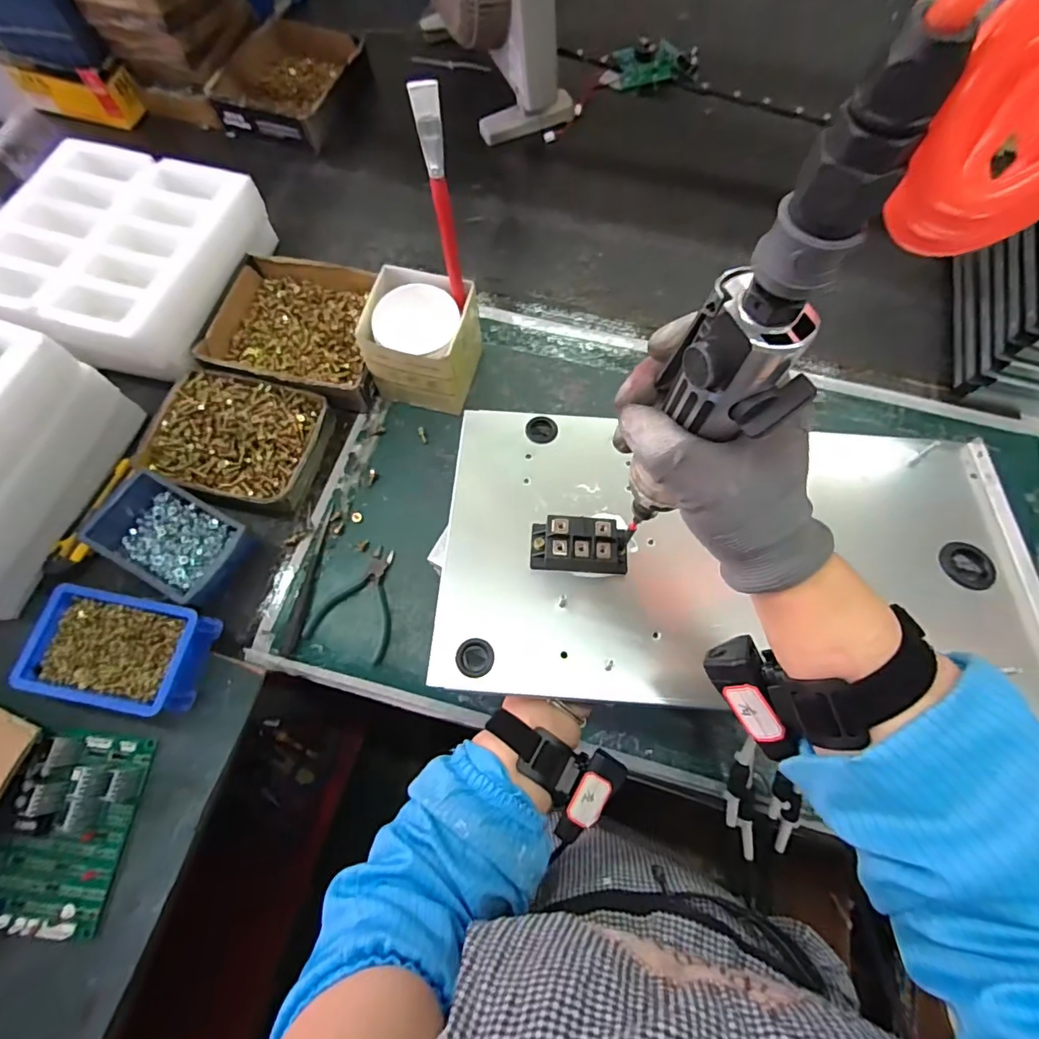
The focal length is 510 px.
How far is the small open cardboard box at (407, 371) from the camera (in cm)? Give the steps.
Opposite edges: (418, 271), (418, 407)
True size across the line of sight ≈ 15.7 cm
Size in the image = 407 - 271 = 136 px
Distance from the camera = focal length * true size / size in the image = 510 * 15.7 / 136 = 58.9 cm
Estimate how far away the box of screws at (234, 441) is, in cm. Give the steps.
Opposite edges: (155, 416), (321, 461)
True size across the line of sight ≈ 19.6 cm
Size in the image = sqrt((321 - 155)^2 + (461 - 416)^2) = 172 px
Distance from the camera = focal length * true size / size in the image = 510 * 19.6 / 172 = 58.1 cm
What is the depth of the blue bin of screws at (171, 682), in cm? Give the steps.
Opposite edges: (28, 637), (203, 676)
True size across the line of sight ≈ 17.5 cm
Size in the image = sqrt((203 - 28)^2 + (676 - 637)^2) = 179 px
Distance from the camera = focal length * true size / size in the image = 510 * 17.5 / 179 = 49.9 cm
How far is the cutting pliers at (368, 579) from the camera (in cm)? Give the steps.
Opposite edges: (303, 639), (393, 552)
True size across the line of sight ≈ 13.0 cm
Size in the image = sqrt((393 - 303)^2 + (639 - 552)^2) = 125 px
Distance from the camera = focal length * true size / size in the image = 510 * 13.0 / 125 = 53.0 cm
